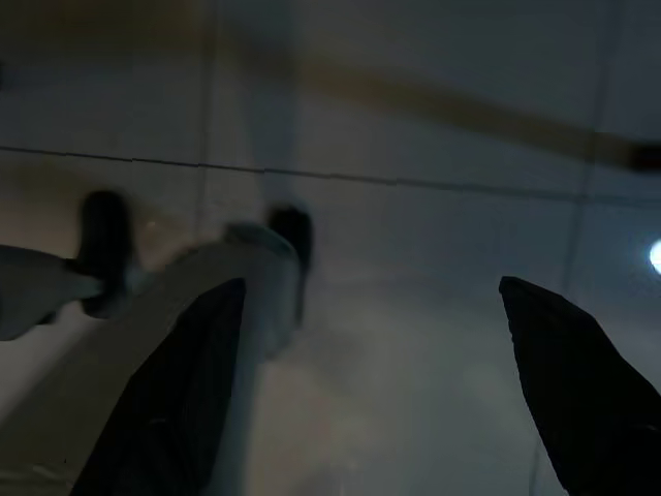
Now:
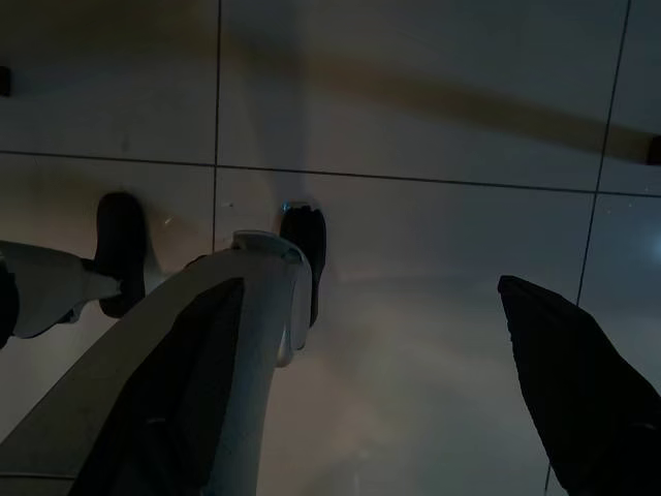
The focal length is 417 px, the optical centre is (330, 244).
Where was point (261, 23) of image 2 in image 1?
[251, 24]
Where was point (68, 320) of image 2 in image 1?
[47, 322]
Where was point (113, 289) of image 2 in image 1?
[95, 289]
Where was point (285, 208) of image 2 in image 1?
[272, 210]
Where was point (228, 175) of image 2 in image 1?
[216, 175]
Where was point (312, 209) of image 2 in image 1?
[300, 211]
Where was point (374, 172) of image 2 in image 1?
[362, 174]
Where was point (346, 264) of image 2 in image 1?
[333, 266]
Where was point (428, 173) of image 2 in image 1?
[415, 176]
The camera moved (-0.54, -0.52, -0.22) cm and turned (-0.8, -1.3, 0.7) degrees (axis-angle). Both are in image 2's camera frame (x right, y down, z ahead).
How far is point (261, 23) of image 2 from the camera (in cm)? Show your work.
Match in image 1: (251, 24)
Lens distortion: small
Corrected for the turn = (251, 24) rotated by (0.8, 1.3, -0.7) degrees = (257, 18)
Parallax in y = 18 - 23 = -5 px, too small to triangulate
Estimated depth ≈ 58.3 cm
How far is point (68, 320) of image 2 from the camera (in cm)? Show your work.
Match in image 1: (47, 322)
Lens distortion: small
Corrected for the turn = (47, 322) rotated by (0.8, 1.3, -0.7) degrees = (62, 318)
Parallax in x = 62 - 68 = -6 px, too small to triangulate
Estimated depth ≈ 47.6 cm
